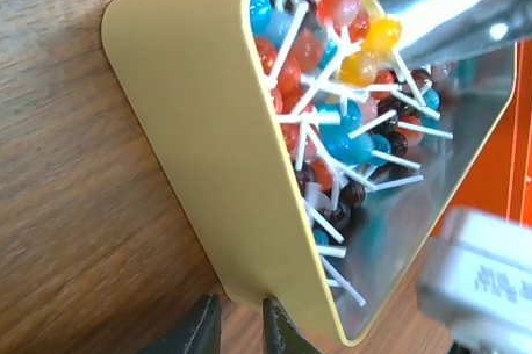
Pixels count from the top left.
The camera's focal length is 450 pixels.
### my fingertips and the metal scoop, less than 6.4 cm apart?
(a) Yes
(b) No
b

